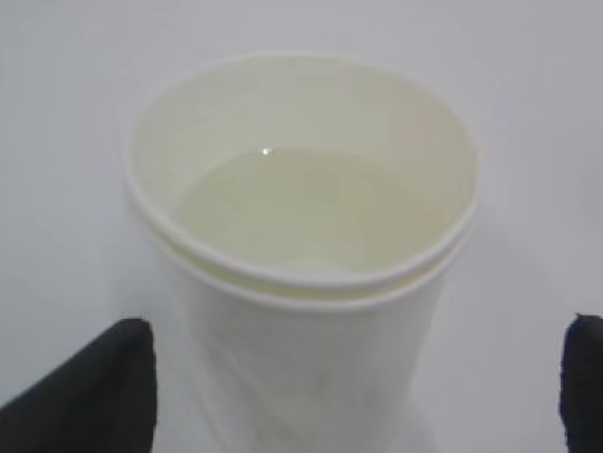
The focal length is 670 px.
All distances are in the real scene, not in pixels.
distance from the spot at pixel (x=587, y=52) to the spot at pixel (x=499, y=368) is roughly 20.3 centimeters
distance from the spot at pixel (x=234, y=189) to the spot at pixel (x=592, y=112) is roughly 15.6 centimeters
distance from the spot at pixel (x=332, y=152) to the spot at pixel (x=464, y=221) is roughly 6.0 centimeters
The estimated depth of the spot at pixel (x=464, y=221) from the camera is 22.9 centimeters.
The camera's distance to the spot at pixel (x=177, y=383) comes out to 18.3 centimeters.
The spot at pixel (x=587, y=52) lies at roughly 31.9 centimeters from the camera.
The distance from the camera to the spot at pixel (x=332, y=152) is 26.0 centimeters.
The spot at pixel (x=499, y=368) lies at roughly 18.4 centimeters from the camera.
